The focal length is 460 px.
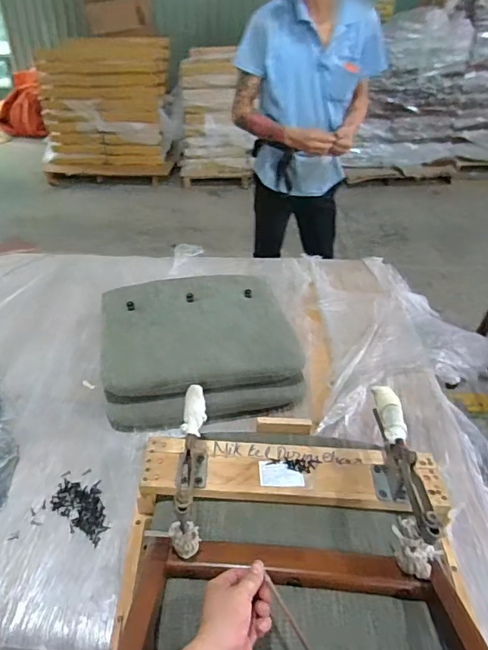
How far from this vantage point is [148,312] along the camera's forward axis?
3.595ft

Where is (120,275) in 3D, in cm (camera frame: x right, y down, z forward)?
(-39.5, -15.4, 141.4)

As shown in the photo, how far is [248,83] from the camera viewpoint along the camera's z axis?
160.6 centimetres

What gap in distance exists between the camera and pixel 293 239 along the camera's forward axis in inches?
78.29

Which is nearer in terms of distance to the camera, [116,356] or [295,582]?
[295,582]

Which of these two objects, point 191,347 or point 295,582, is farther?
point 191,347

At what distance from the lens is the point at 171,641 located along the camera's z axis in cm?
60.5

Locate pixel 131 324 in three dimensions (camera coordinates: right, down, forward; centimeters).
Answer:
(-26.9, -0.1, 106.0)

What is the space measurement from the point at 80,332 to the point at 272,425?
61.0 centimetres

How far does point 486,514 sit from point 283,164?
1.28 m

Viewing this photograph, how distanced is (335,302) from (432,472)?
0.65 meters

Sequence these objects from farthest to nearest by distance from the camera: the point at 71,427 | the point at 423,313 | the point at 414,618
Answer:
the point at 423,313 > the point at 71,427 > the point at 414,618

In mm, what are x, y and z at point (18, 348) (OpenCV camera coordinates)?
(-608, 62, 1165)

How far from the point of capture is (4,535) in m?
0.74

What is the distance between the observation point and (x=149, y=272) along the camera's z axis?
1461mm

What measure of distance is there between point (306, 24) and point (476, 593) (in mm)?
1550

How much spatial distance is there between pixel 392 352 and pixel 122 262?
865 mm

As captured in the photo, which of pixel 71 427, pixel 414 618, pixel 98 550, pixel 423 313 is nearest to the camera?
pixel 414 618

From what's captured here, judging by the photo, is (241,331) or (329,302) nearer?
(241,331)

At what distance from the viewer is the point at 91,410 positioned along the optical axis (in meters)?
1.01

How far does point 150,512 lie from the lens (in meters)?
0.77

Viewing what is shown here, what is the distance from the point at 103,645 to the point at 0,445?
40.0 cm

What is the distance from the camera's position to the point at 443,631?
2.038ft
